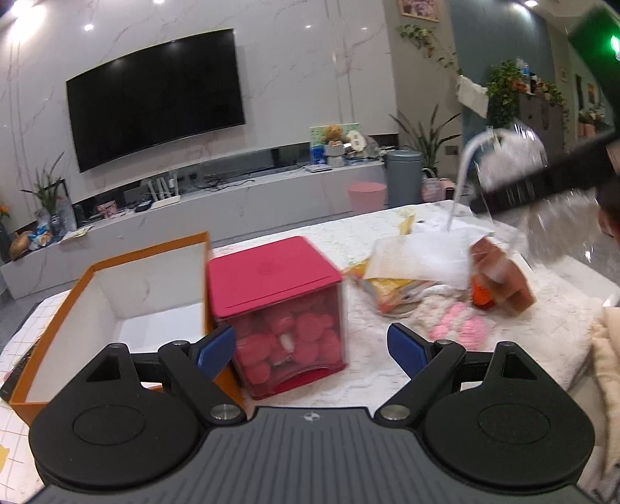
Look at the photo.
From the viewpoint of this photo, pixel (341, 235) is 24.8 in away.
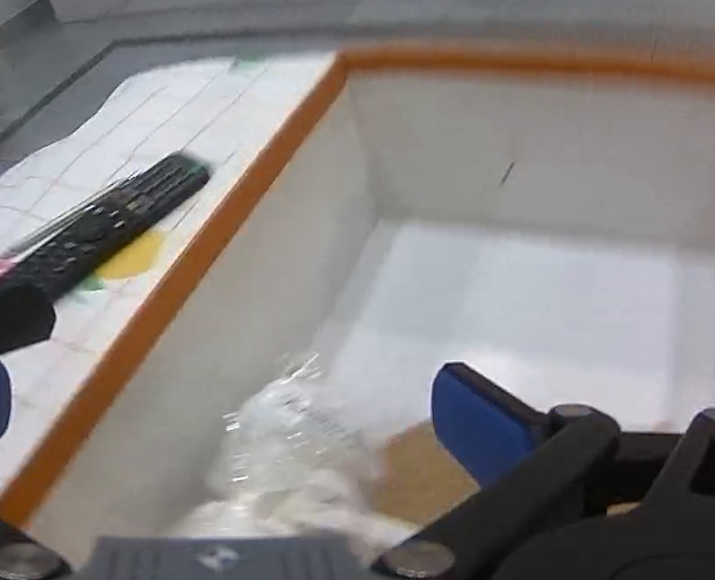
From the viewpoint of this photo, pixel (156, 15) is 75.1 in away.
